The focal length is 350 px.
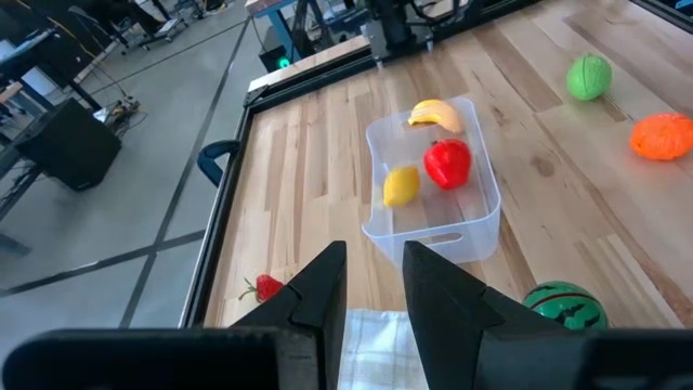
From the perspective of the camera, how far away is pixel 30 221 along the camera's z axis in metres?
3.388

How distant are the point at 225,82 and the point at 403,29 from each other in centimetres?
351.1

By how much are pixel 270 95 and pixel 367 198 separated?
454 mm

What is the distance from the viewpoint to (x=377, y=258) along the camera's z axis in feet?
1.451

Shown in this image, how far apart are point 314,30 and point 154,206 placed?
5.850ft

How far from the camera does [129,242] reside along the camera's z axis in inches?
97.43

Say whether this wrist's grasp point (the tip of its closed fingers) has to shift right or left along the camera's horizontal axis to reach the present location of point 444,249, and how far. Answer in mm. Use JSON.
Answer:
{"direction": "right", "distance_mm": 91}

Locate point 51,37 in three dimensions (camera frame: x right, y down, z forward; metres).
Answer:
(-3.184, -1.722, 3.710)

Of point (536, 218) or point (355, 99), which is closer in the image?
point (536, 218)

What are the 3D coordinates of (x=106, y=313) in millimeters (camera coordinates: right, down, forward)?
(-1435, 681, 2051)

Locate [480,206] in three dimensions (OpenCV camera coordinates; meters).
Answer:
(0.161, 0.010, 0.431)

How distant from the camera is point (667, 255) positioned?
1.044 feet

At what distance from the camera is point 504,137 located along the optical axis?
487 millimetres

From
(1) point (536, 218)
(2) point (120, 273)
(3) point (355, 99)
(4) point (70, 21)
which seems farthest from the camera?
(4) point (70, 21)

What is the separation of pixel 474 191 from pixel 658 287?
0.202 metres

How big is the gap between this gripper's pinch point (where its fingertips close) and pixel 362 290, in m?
0.324

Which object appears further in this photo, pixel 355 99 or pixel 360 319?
pixel 355 99

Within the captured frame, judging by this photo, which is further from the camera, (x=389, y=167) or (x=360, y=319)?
(x=389, y=167)

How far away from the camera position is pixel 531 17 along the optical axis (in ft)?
2.133

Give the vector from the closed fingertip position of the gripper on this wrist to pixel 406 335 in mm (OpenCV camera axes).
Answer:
(47, 118, 240)

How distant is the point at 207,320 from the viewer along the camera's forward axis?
0.485m

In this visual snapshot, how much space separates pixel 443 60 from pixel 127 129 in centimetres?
439.6

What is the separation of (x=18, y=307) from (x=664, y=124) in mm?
3535

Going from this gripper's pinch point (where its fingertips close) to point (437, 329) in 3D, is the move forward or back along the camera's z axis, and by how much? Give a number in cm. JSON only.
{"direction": "back", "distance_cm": 3.2}

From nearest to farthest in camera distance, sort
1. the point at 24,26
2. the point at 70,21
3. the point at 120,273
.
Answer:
1. the point at 120,273
2. the point at 24,26
3. the point at 70,21

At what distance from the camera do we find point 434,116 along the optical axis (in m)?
0.518

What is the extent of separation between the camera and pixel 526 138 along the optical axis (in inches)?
18.55
